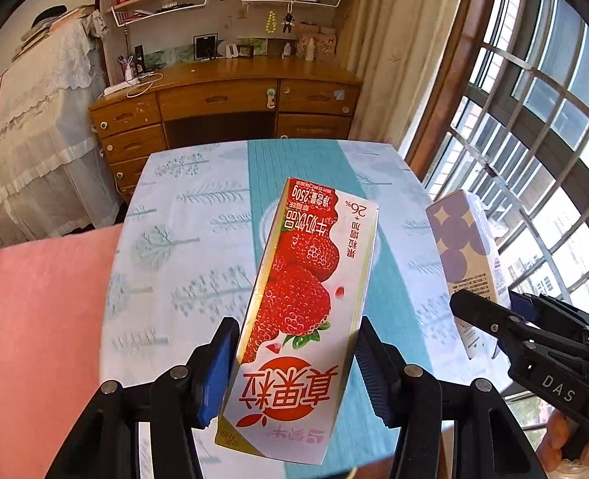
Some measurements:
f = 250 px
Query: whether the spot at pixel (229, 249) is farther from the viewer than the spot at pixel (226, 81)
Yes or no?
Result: No.
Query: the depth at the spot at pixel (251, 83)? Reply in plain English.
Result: The range from the camera to the spot at pixel (251, 83) is 33.2 in.
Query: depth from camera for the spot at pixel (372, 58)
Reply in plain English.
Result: The camera is separated from the spot at pixel (372, 58) by 29.1 in.
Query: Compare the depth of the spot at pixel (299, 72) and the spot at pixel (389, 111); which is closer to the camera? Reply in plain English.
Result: The spot at pixel (299, 72) and the spot at pixel (389, 111) differ in depth, and the closer of them is the spot at pixel (389, 111).
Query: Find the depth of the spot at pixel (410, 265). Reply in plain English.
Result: The spot at pixel (410, 265) sits 15.8 in from the camera.
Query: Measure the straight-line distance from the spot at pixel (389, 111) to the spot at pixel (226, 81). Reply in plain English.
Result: The Euclidean distance from the spot at pixel (389, 111) to the spot at pixel (226, 81) measures 24.3 in.
